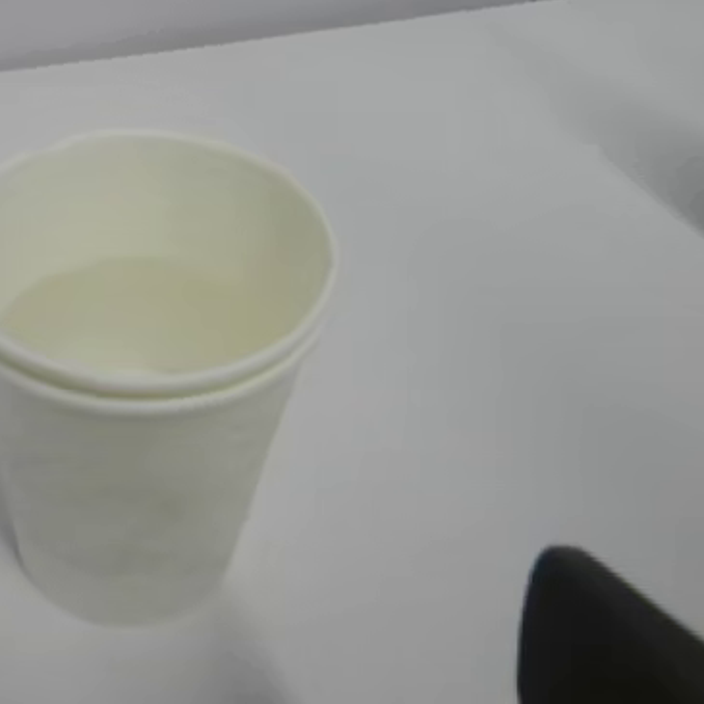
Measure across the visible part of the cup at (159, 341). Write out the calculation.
Real size: about 9.4 cm
Endpoints: (98, 134), (226, 566)
Size in the image = sqrt((226 - 98)^2 + (566 - 134)^2) = 451 px
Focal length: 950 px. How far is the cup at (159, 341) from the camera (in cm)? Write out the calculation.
Depth = focal length * real size / size in the image = 950 * 9.4 / 451 = 19.8 cm
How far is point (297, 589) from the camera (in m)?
0.211
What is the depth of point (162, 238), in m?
0.196
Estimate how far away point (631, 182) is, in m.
0.366
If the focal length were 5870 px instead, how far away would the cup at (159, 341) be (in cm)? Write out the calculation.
Depth = focal length * real size / size in the image = 5870 * 9.4 / 451 = 122.3 cm
